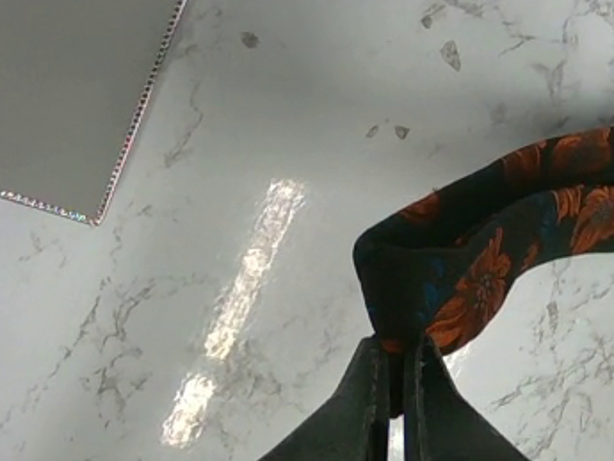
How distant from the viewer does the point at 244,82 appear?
240 millimetres

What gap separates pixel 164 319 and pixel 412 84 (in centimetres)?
12.3

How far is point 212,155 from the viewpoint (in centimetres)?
24.4

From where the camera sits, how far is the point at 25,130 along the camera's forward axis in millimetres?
198

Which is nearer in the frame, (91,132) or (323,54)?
(91,132)

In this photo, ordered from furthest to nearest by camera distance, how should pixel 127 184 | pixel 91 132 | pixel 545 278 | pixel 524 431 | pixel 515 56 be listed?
pixel 524 431, pixel 545 278, pixel 515 56, pixel 127 184, pixel 91 132

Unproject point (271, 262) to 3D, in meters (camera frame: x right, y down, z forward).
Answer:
(-0.012, 0.012, 0.261)

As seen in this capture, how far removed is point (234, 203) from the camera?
0.25m

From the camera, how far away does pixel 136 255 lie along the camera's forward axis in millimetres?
247

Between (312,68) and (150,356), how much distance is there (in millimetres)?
117

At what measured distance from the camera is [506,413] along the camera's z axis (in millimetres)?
314

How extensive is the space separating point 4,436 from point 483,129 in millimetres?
206

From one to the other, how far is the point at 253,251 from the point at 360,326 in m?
0.06

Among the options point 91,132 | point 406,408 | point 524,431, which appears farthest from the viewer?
point 524,431

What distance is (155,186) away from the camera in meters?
0.24

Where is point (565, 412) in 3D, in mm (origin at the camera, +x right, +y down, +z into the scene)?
(126, 89, 325)

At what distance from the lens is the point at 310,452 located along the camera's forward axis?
0.08 metres

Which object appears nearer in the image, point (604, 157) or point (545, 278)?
point (604, 157)

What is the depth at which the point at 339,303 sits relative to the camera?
0.27 meters

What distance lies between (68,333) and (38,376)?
0.02 m

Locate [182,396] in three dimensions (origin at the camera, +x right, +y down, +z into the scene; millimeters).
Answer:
(-46, 62, 267)

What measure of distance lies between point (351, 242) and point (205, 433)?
0.305 ft

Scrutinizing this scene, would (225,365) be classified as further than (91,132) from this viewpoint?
Yes
